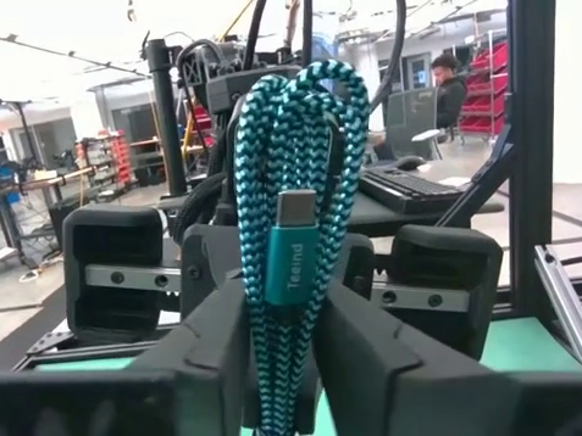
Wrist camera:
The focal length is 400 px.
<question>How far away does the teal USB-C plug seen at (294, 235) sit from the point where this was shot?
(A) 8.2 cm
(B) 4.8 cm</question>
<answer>(A)</answer>
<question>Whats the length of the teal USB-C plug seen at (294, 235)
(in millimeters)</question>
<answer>26 mm</answer>
